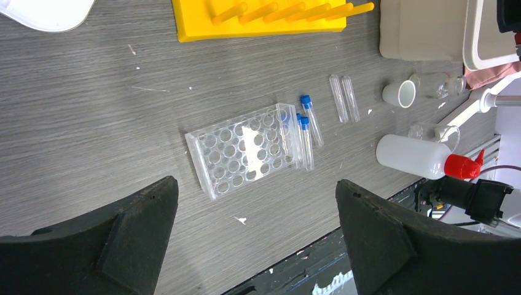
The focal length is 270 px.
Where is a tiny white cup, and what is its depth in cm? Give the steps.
Pixel: (399, 94)
Endpoints: (383, 94), (415, 94)
Span in pixels = 415 - 383 = 32 px
True span ≈ 5.2 cm
Distance from the camera = focal length * true span / span in pixels = 270 * 5.2 / 32 = 43.9 cm
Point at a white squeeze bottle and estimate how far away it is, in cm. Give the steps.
Pixel: (422, 158)
Endpoints: (425, 177), (432, 142)
Span in pixels = sqrt((432 - 425)^2 + (177 - 142)^2) = 36 px
True span ≈ 5.7 cm
Distance from the camera = focal length * true span / span in pixels = 270 * 5.7 / 36 = 42.8 cm
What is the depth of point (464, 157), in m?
0.382
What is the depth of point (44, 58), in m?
0.226
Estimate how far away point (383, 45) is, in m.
0.417
